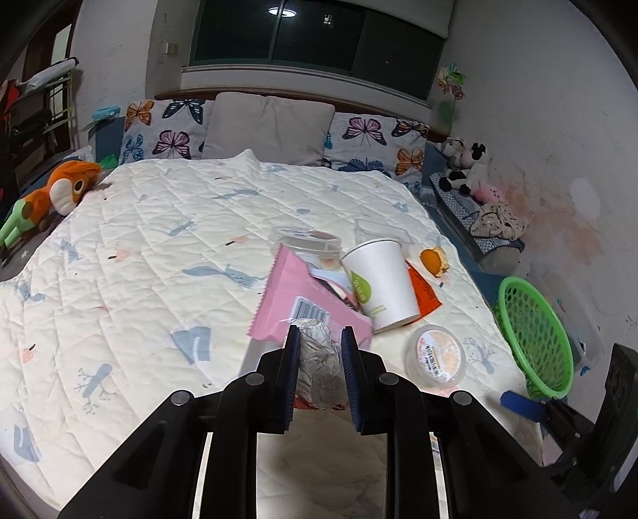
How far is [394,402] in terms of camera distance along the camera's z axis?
0.208 feet

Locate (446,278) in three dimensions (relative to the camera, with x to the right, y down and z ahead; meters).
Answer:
(0.198, 0.011, 0.344)

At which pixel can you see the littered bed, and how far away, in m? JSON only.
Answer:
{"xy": [139, 255], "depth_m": 0.268}

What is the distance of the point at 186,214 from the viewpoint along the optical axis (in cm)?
34.4

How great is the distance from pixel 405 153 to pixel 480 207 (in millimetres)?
469

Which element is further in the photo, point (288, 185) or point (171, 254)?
point (288, 185)

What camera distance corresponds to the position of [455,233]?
1.149m

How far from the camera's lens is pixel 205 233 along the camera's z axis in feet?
1.049

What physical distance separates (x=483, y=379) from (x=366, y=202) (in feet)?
1.254

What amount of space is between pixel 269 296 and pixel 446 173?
1.455m

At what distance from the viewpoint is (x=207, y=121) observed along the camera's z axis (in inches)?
36.73

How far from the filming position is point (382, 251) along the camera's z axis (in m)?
0.237

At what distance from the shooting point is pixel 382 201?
496 mm

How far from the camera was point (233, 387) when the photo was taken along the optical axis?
0.068m

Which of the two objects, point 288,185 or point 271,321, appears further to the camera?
point 288,185

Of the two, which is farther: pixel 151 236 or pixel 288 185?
pixel 288 185

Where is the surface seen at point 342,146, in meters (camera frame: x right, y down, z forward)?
(0.116, -0.594, 1.055)

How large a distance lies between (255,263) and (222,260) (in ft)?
0.135
